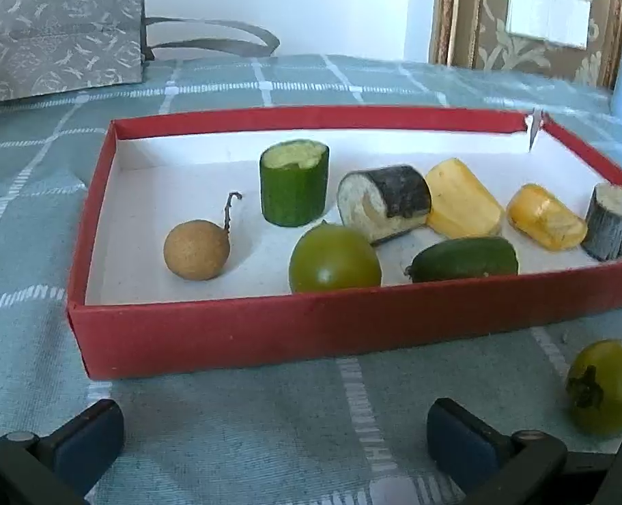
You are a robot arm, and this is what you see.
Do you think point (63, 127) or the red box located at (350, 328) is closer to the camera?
The red box located at (350, 328)
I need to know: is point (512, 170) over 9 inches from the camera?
Yes
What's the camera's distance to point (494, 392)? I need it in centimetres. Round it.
18 centimetres
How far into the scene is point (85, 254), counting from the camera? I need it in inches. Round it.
7 inches
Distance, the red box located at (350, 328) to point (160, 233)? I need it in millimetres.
118 millimetres
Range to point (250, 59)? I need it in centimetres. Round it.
59 centimetres
